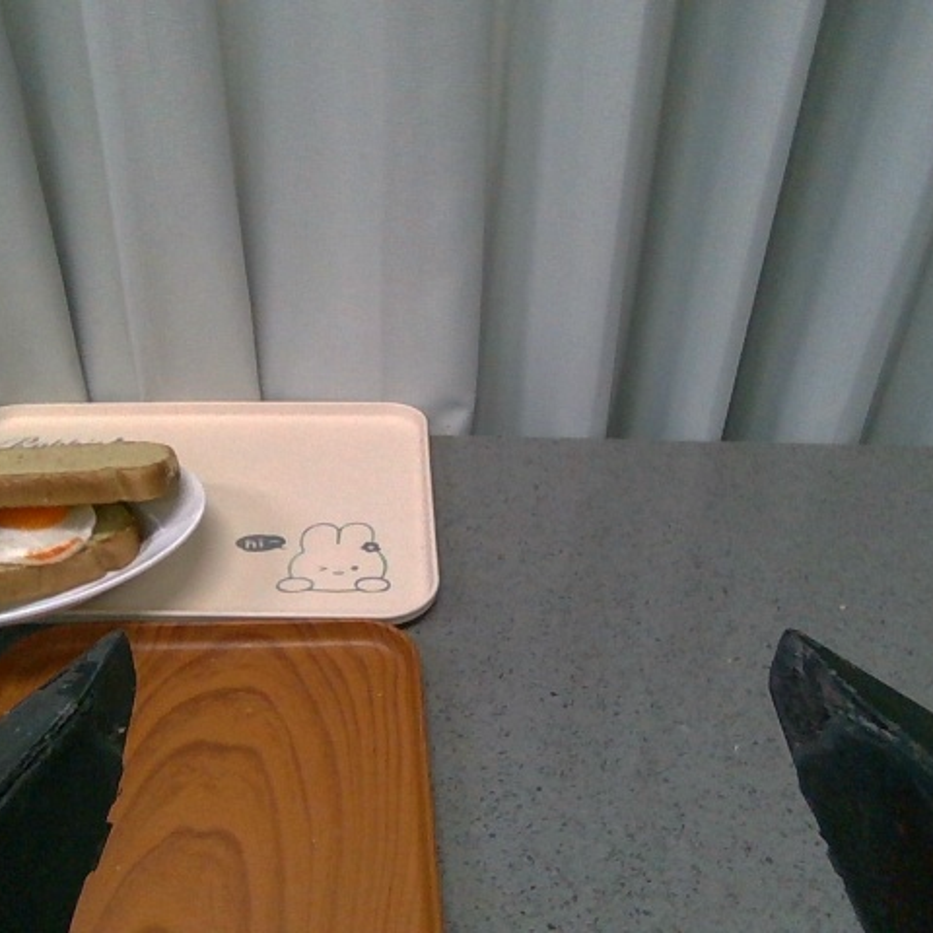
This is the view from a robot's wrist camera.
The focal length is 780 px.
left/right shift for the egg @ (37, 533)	left: 19.8 cm
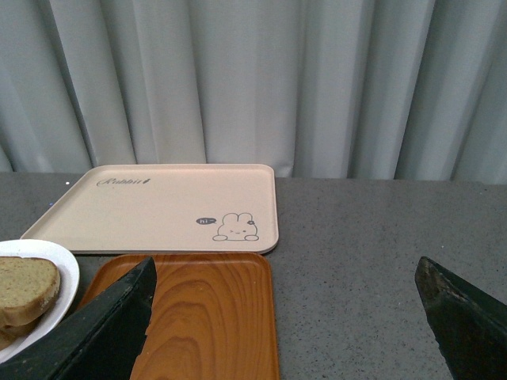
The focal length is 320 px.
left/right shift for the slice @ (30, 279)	left: 25.8 cm
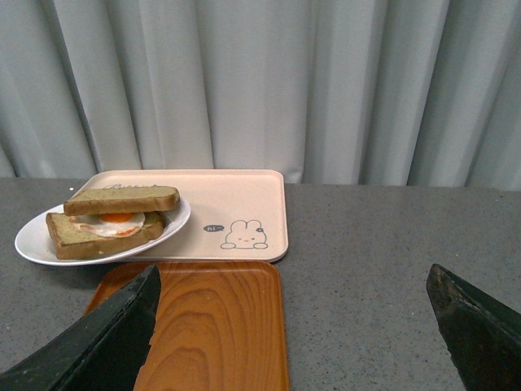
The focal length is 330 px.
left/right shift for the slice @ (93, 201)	left: 22.9 cm
